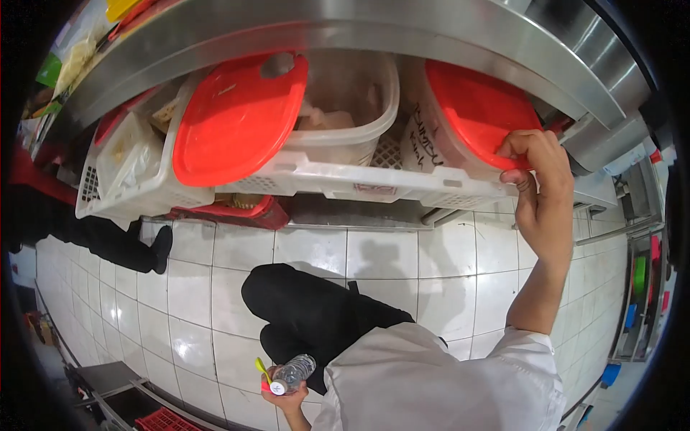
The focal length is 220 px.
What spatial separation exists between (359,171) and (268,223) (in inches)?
19.17

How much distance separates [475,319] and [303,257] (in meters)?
0.824

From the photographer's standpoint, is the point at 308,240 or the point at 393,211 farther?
the point at 308,240

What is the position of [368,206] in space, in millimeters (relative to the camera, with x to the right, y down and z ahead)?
(77, -28, 741)

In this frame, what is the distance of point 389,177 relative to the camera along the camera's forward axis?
200 mm

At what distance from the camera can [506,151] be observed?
0.164 m

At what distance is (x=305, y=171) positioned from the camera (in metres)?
0.196

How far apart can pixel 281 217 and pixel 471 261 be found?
826 mm

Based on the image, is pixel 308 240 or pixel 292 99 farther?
pixel 308 240

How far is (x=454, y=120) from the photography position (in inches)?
6.83

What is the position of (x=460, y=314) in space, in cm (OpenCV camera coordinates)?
(51.1, 44.0, 80.8)

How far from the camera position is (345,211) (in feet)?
2.413

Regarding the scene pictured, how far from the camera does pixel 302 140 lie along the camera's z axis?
177 millimetres

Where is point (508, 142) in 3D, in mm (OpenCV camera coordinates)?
(153, -68, 155)

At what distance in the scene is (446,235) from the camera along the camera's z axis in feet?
2.934

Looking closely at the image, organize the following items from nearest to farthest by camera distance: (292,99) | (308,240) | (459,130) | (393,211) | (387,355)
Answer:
1. (292,99)
2. (459,130)
3. (387,355)
4. (393,211)
5. (308,240)

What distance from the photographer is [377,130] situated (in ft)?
0.590

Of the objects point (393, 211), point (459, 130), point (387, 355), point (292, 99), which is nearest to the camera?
point (292, 99)

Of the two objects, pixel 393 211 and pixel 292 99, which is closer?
pixel 292 99

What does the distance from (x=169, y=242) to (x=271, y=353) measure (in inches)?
28.60

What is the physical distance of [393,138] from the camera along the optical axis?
0.379m

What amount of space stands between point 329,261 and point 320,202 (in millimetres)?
260

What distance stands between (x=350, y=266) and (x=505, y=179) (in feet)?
2.442
